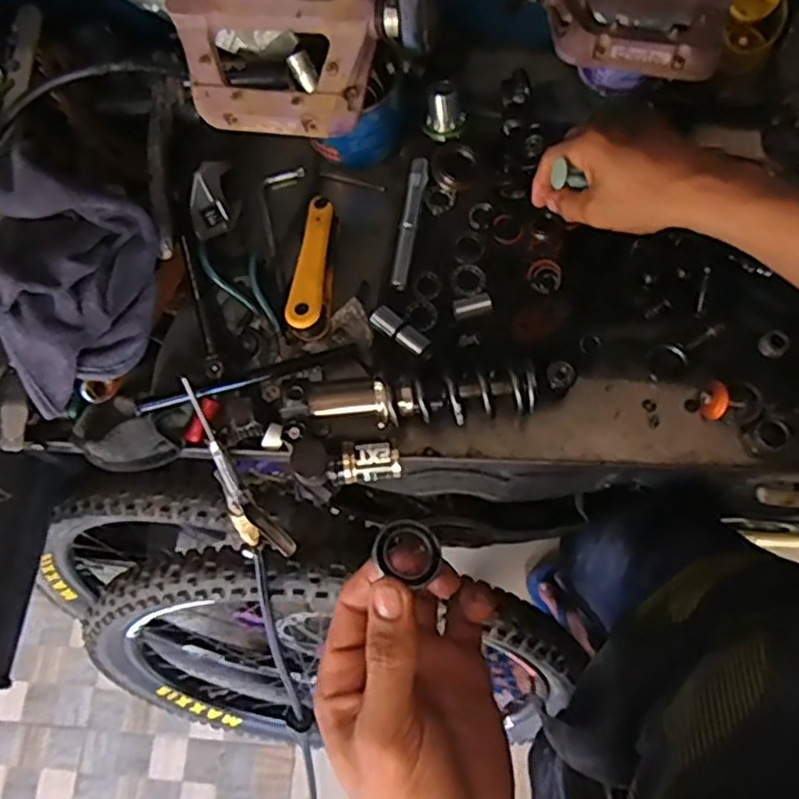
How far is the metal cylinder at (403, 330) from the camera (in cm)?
57.9
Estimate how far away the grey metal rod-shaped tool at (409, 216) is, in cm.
62.2
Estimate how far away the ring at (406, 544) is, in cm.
31.2
